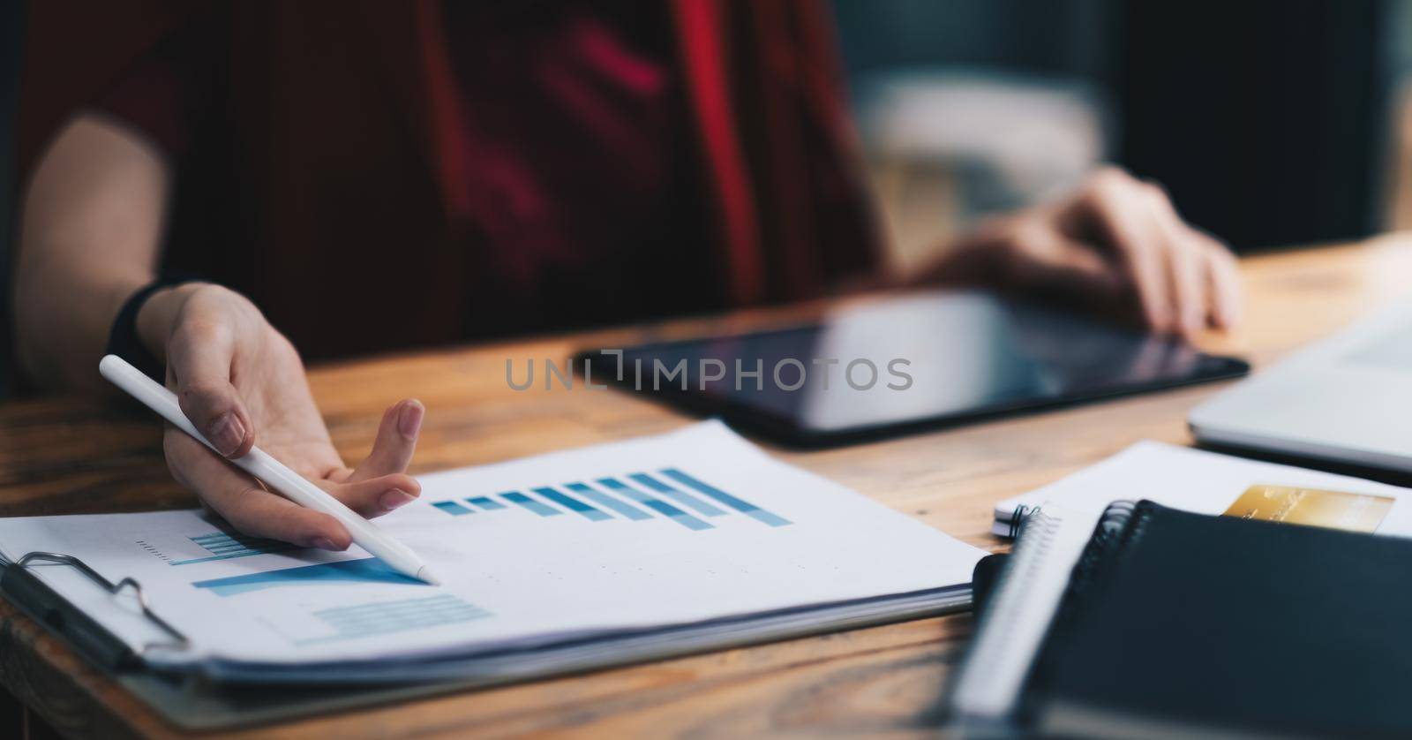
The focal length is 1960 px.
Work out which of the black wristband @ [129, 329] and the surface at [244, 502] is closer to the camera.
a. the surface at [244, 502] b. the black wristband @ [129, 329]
a
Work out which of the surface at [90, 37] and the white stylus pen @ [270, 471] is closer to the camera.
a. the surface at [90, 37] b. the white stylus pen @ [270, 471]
b
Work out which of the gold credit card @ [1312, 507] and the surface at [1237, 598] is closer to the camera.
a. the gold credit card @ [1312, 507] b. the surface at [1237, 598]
b
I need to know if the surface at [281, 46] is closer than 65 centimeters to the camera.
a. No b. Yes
a
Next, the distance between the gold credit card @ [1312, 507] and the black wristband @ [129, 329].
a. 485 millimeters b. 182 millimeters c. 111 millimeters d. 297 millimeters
a
